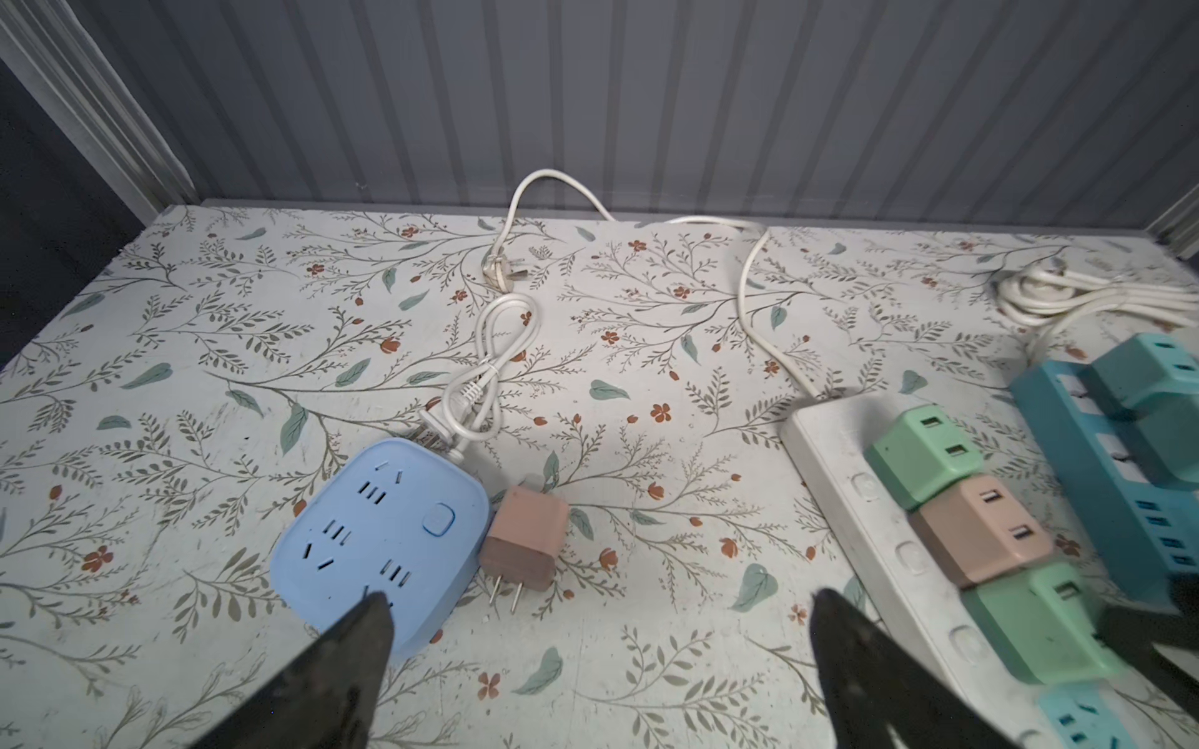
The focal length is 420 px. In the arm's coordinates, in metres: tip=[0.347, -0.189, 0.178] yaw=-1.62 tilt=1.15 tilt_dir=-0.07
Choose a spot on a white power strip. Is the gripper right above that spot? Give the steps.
White power strip: pixel (830, 432)
Going straight down, the gripper lands at: (582, 691)
Gap right in the image ≈ 0.166 m
Gap up in the image ≈ 0.132 m
Image right, in the arm's axes = (cos(yaw), sin(yaw)) = (cos(-1.62), sin(-1.62)) = (-0.049, -0.999)
Image up, in the arm's axes = (-sin(yaw), cos(yaw)) = (0.999, -0.049)
Move = gap right · image right + gap up · image up = 0.166 · (-0.049, -0.999) + 0.132 · (0.999, -0.049) = (0.124, -0.172) m
New position = tip + move = (0.347, -0.189) + (0.124, -0.172) = (0.471, -0.361) m
Distance to move = √(0.124² + (-0.172)²) = 0.212 m
Lined up (within 0.02 m)? 0.212 ≥ 0.02, so no
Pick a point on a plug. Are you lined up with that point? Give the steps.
Plug: pixel (526, 534)
Going straight down, the gripper lands at: (582, 691)
Gap right in the image ≈ -0.033 m
Gap up in the image ≈ 0.067 m
Image right, in the arm's axes = (cos(yaw), sin(yaw)) = (cos(-1.62), sin(-1.62)) = (-0.049, -0.999)
Image up, in the arm's axes = (-sin(yaw), cos(yaw)) = (0.999, -0.049)
Move = gap right · image right + gap up · image up = -0.033 · (-0.049, -0.999) + 0.067 · (0.999, -0.049) = (0.069, 0.030) m
New position = tip + move = (0.347, -0.189) + (0.069, 0.030) = (0.416, -0.159) m
Distance to move = √(0.069² + 0.030²) = 0.075 m
Lined up (within 0.02 m)? 0.075 ≥ 0.02, so no
